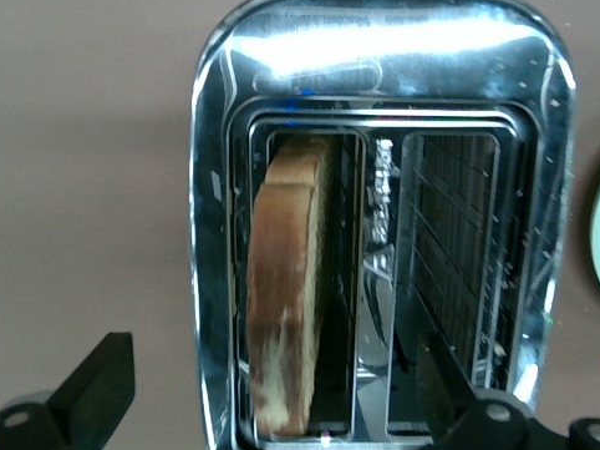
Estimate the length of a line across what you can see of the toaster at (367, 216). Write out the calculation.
Real size ≈ 15.0 cm
Edge pixels: (191, 216), (565, 216)
Size in the image = 565 - 191 = 374 px
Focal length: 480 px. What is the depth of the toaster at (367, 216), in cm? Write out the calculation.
Depth = focal length × real size / size in the image = 480 × 15.0 / 374 = 19.3 cm
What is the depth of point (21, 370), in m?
0.408
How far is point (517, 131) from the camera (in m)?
0.183
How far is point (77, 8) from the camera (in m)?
0.345
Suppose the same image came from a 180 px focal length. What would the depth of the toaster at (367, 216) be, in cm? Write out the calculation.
Depth = focal length × real size / size in the image = 180 × 15.0 / 374 = 7.2 cm
